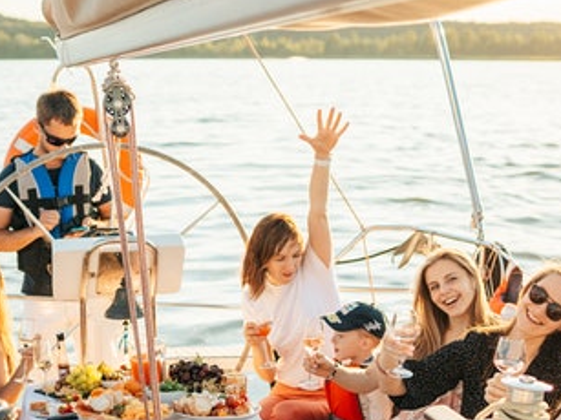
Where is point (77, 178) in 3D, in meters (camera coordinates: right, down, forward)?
(-0.80, -0.13, 3.61)

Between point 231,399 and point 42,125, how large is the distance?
5.25ft

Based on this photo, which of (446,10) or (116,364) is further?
(116,364)

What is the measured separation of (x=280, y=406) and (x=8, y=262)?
21.0 feet

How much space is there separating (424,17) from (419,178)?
13.5m

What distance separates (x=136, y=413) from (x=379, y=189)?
37.9 feet

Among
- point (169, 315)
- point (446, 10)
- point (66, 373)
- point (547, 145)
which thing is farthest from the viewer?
point (547, 145)

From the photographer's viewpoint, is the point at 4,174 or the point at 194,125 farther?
the point at 194,125

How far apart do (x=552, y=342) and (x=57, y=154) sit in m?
1.89

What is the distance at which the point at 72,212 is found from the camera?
3604mm

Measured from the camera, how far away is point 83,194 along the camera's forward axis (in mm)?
3630

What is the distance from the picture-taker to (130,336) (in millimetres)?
3194

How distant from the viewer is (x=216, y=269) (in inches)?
341

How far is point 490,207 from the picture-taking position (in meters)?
12.5

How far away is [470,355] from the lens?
247cm

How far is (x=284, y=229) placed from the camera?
2963 mm

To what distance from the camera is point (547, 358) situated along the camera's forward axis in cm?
239

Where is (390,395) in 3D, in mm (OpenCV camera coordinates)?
(298, 507, 2523)

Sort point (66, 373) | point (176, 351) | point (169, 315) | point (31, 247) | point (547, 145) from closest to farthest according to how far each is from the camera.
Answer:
point (66, 373) → point (31, 247) → point (176, 351) → point (169, 315) → point (547, 145)

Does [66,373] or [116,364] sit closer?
[66,373]

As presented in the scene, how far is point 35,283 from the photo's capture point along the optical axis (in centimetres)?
362

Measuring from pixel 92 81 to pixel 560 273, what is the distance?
2613 millimetres

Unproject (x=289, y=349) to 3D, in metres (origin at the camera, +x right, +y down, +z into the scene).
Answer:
(0.03, 0.45, 2.97)
